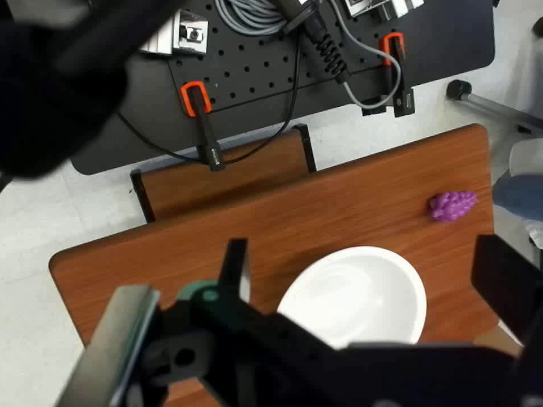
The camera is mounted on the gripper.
Quick one: depth of point (222, 238) (mm)? Just the number. 527
Compared with point (541, 151), is point (305, 137) farther from the camera? yes
I want to know how far point (479, 89) is from the camera. (in mm) Just the number. 1486
